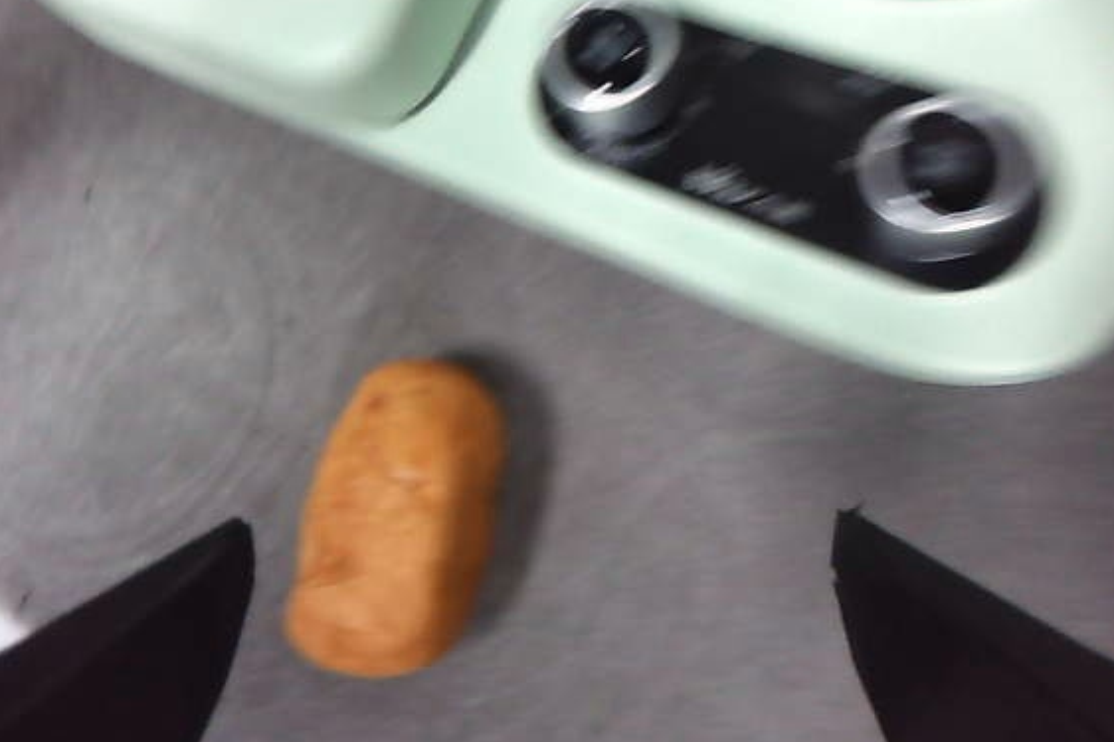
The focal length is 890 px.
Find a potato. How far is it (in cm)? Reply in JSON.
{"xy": [400, 503], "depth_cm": 24.8}
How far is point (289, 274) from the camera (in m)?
0.327
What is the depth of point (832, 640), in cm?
25.3
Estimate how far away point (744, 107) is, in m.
0.233
